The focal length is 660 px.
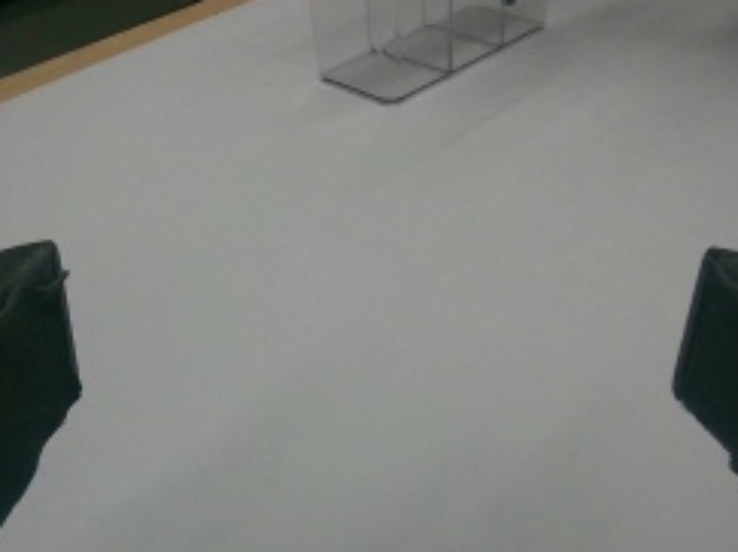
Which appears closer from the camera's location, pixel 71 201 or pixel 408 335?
pixel 408 335

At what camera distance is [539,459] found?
171 millimetres

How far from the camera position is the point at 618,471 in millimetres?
166

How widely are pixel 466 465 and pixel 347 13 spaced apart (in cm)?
24.9

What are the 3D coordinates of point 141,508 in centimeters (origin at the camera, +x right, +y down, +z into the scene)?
(-6.0, 6.1, 16.7)

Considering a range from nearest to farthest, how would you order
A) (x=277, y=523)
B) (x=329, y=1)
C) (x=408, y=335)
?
1. (x=277, y=523)
2. (x=408, y=335)
3. (x=329, y=1)

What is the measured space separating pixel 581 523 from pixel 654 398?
46 mm

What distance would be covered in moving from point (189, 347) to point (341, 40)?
0.668 ft

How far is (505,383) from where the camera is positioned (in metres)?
0.19

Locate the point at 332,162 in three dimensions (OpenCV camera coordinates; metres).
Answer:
(-0.017, -0.051, 0.296)

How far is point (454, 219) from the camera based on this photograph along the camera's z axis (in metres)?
0.26

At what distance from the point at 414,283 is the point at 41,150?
0.728 ft

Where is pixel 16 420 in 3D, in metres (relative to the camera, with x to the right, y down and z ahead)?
(-0.043, 0.017, 0.076)

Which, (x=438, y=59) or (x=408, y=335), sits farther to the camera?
(x=438, y=59)

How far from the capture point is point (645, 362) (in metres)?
0.19

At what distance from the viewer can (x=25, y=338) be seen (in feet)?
0.26

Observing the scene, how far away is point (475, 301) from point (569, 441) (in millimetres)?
59

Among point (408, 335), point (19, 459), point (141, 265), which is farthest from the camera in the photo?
point (141, 265)

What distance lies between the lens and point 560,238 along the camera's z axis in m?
0.24

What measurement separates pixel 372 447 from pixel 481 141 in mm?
171

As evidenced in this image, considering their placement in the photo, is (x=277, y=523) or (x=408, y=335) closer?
(x=277, y=523)

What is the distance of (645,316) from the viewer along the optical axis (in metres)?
0.21

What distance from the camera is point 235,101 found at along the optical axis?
0.36 meters
